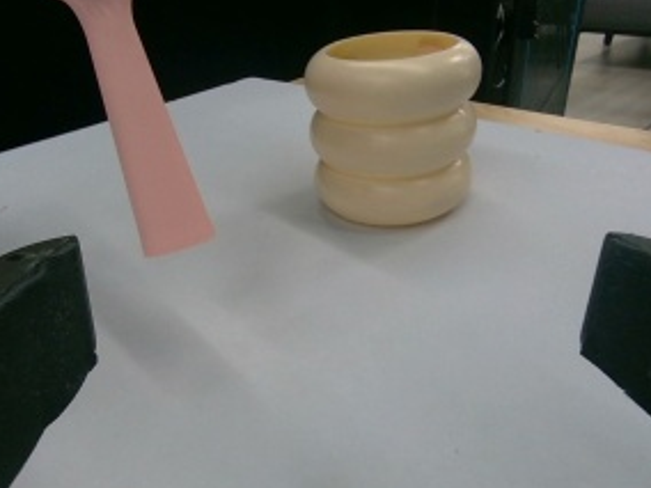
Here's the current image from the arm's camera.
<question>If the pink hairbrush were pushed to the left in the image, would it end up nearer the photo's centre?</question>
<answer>No</answer>
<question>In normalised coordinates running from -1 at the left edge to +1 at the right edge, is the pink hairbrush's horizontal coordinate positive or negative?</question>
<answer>Negative</answer>
